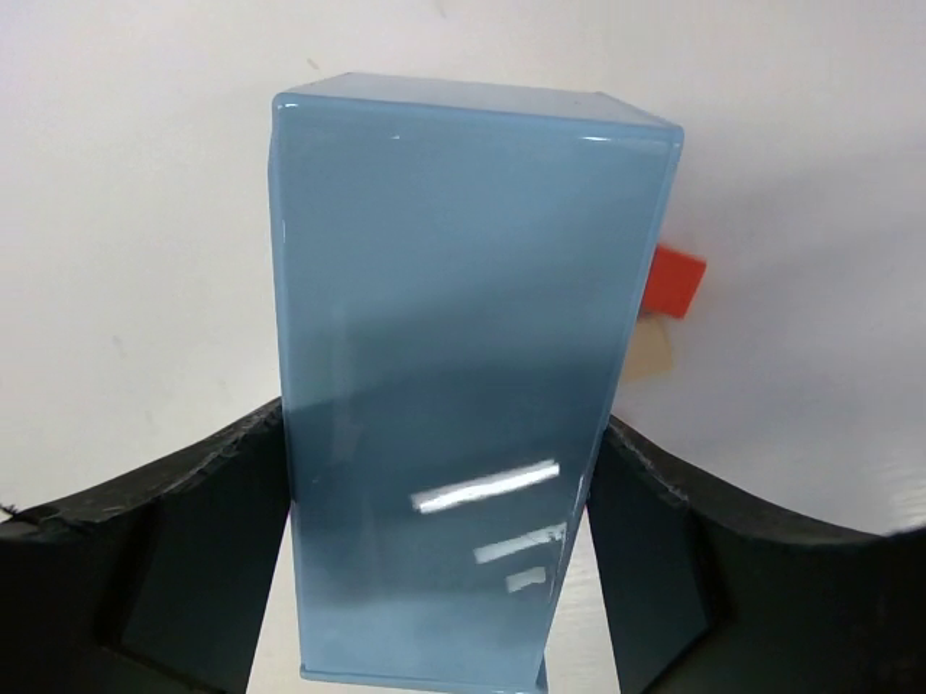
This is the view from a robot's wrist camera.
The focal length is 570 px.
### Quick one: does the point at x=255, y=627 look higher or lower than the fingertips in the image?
lower

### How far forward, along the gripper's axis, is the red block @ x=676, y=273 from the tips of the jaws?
approximately 11.4 cm

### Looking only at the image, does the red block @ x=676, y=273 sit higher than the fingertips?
yes

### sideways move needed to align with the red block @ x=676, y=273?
right: 10.4 cm

